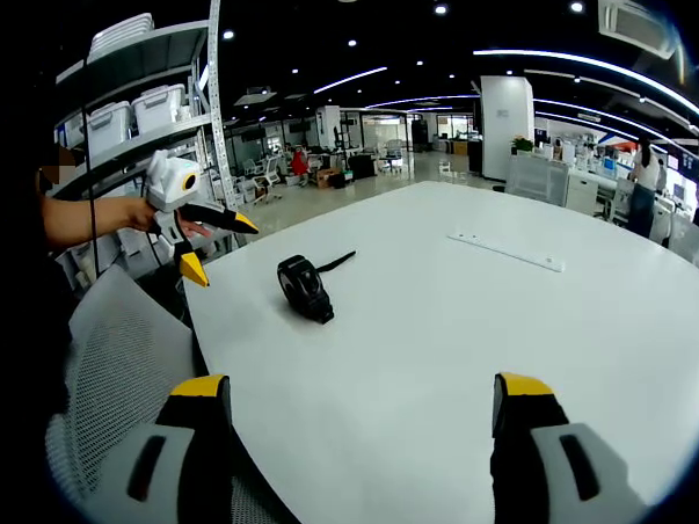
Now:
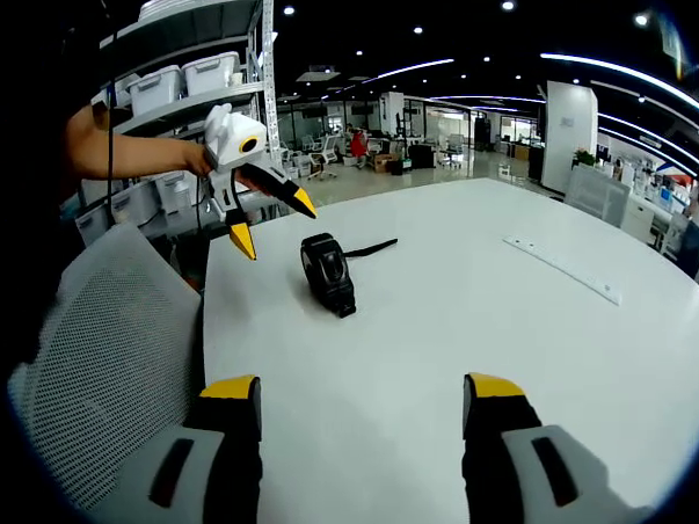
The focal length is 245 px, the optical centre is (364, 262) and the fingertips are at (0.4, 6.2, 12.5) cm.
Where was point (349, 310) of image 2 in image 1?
[329, 316]
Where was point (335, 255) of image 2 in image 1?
[310, 272]
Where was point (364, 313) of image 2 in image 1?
[340, 321]
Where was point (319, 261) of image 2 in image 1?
[298, 279]
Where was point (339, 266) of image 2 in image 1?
[314, 280]
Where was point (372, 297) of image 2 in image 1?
[343, 306]
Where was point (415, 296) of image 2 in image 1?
[381, 297]
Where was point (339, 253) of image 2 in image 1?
[313, 270]
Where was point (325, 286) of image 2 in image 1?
[306, 300]
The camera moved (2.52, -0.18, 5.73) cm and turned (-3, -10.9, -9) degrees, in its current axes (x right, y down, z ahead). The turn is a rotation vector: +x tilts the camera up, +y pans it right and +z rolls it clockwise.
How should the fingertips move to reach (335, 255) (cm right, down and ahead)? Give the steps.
Same point in image 1: (310, 272)
Lens distortion: small
Without the rotation = (310, 272) rotated by (3, 10.9, 9) degrees = (357, 254)
Disparity in x = 357 - 335 = 22 px
Pixels from centre = 357 - 364 = -7 px
Depth = (focal length × move right - pixels from centre × move ahead) / disparity = (245 × 2.52 - (-7) × 5.73) / 22 = (617.4 - (-40.11)) / 22 = 657.51 / 22 = 29.9 cm
Right of the camera = (x - centre x) × depth / focal length = (335 - 364) × 29.9 / 245 = -3.5 cm
Down from the camera = (y - centre y) × depth / focal length = (255 - 262) × 29.9 / 245 = -0.9 cm
From the fingertips = (right, down, depth) - fingertips = (-3.5, -0.9, 29.9) - (0.4, 6.2, 12.5) = (-3.9, -7.1, 17.4) cm
Between the fingers? no
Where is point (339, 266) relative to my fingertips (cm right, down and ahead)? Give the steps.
Same point in image 1: (314, 280)
Lens distortion: small
Without the rotation = (314, 280) rotated by (3, 10.9, 9) degrees = (360, 263)
Disparity in x = 360 - 339 = 21 px
Pixels from centre = 360 - 364 = -4 px
Depth = (focal length × move right - pixels from centre × move ahead) / disparity = (245 × 2.52 - (-4) × 5.73) / 21 = (617.4 - (-22.92)) / 21 = 640.32 / 21 = 30.5 cm
Right of the camera = (x - centre x) × depth / focal length = (339 - 364) × 30.5 / 245 = -3.1 cm
Down from the camera = (y - centre y) × depth / focal length = (266 - 262) × 30.5 / 245 = 0.5 cm
From the fingertips = (right, down, depth) - fingertips = (-3.1, 0.5, 30.5) - (0.4, 6.2, 12.5) = (-3.5, -5.7, 18.0) cm
Between the fingers? no
